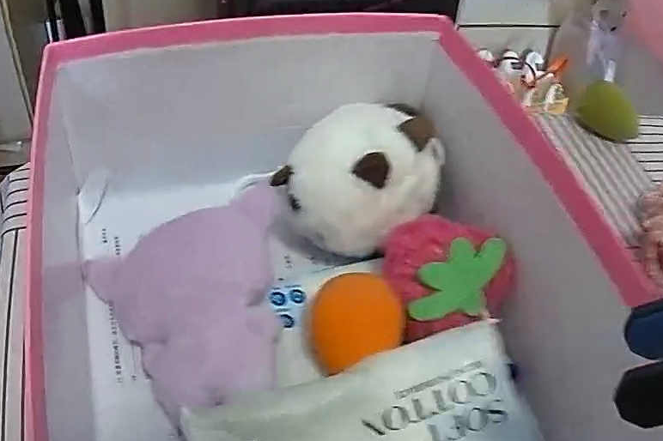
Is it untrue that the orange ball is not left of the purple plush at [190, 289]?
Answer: no
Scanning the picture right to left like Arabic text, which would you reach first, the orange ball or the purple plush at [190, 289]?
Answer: the orange ball
